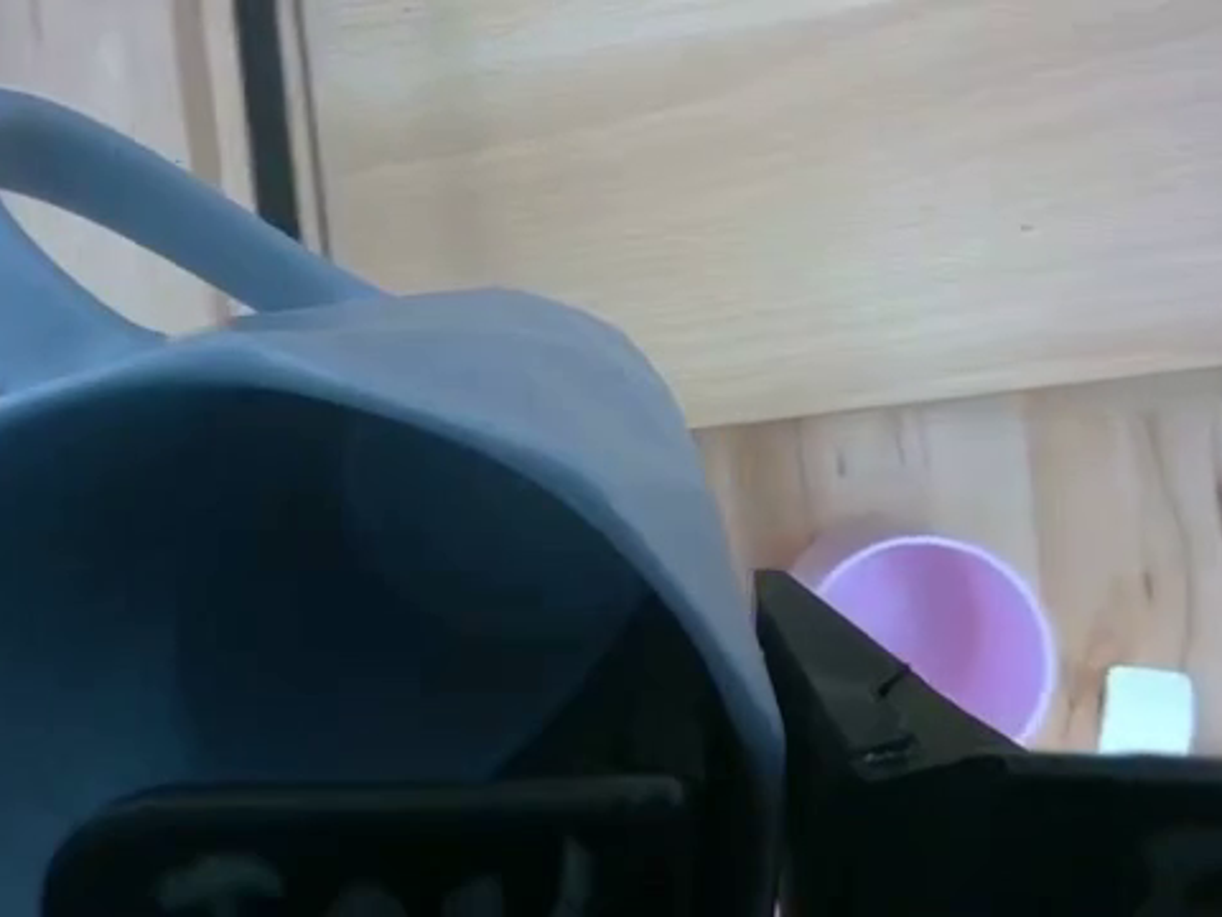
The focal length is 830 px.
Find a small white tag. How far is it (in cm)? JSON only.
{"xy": [1146, 727], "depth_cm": 35.7}
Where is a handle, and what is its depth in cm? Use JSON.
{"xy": [16, 319], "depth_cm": 7.5}
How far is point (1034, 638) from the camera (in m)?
0.280
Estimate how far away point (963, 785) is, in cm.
4.8
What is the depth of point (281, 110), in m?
0.384
